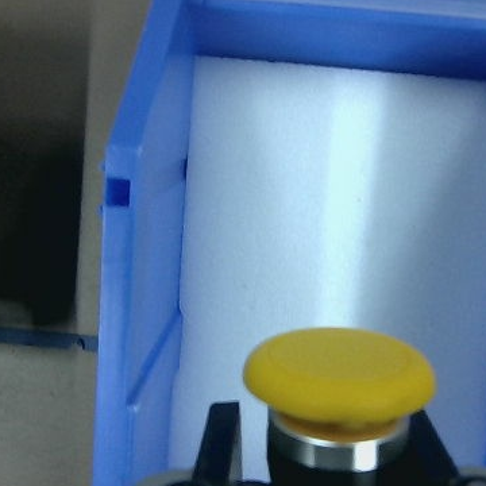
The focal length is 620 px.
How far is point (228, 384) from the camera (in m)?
0.337
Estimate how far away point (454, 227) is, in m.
0.327
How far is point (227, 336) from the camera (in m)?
0.334
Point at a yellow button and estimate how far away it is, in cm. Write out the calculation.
Position in the image: (324, 375)
Opposite edges: (243, 377), (434, 377)
Apparent span = 434 - 243 = 191 px
Real span ~ 4.3 cm
Depth = focal length * real span / apparent span = 620 * 4.3 / 191 = 14.0 cm
